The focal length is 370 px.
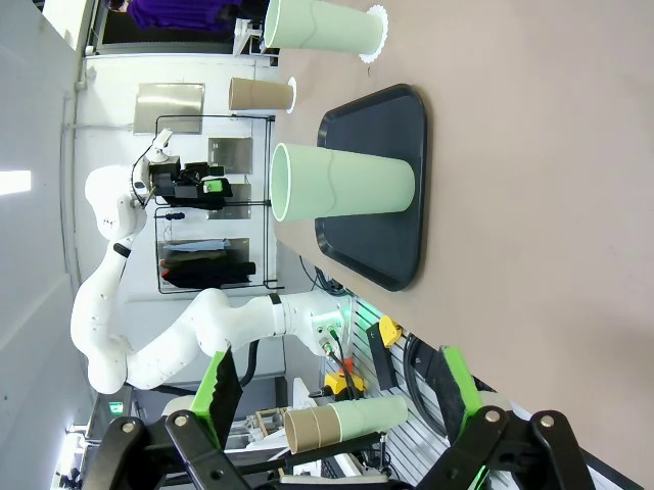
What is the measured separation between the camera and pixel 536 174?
270 mm

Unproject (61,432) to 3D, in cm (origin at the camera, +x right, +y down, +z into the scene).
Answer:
(-262.9, 173.7, 261.5)

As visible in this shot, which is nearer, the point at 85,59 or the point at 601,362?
the point at 601,362

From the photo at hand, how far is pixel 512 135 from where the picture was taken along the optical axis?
0.948 ft

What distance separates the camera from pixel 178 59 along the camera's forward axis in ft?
11.939

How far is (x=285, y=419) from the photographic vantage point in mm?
680

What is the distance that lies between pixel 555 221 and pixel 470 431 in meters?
0.228

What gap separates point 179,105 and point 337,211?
4044 mm

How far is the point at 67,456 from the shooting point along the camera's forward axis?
252.9 cm

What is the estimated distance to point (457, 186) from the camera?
366 millimetres

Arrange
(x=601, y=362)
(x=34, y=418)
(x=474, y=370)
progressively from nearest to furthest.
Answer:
(x=601, y=362), (x=474, y=370), (x=34, y=418)

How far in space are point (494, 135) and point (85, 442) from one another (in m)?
4.140

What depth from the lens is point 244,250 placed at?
13.537 ft

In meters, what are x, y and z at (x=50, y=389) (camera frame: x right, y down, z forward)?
(-2.623, 1.264, 2.578)

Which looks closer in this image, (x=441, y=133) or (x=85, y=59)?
(x=441, y=133)

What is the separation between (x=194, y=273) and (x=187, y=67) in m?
2.371

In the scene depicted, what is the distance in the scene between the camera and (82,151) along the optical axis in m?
3.382

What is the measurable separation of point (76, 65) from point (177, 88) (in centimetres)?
128.7

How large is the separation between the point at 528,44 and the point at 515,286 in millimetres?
215

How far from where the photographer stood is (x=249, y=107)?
86.4 centimetres

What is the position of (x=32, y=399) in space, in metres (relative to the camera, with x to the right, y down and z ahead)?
(-2.499, 1.215, 2.182)

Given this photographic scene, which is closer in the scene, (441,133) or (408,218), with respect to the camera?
(441,133)

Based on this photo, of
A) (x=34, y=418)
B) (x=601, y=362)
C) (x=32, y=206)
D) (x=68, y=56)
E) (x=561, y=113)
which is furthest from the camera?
(x=68, y=56)
